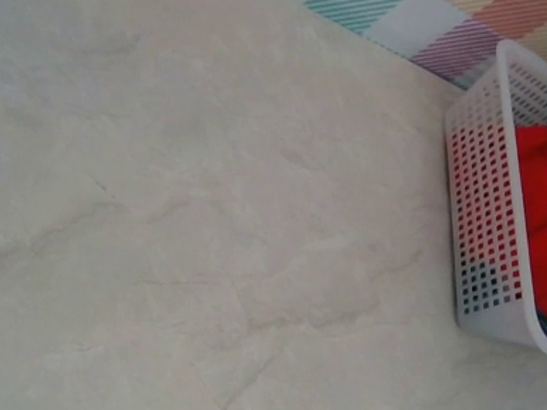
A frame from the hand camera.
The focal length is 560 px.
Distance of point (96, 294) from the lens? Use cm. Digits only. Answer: 36.1
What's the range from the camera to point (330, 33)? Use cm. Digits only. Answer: 61.4
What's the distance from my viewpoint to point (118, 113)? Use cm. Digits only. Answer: 41.8
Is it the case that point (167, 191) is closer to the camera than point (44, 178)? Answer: No.
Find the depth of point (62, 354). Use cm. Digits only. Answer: 33.6
